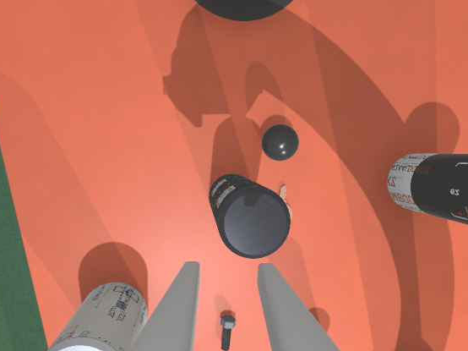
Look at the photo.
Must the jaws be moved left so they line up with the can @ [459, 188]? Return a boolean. false
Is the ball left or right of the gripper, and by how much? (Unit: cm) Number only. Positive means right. +5.8
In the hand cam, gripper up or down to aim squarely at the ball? up
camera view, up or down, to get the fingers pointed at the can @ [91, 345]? down
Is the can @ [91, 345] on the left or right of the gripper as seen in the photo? left
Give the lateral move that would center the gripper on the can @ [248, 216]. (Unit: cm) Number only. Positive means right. +1.7
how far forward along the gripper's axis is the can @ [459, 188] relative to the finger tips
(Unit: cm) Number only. 11.5
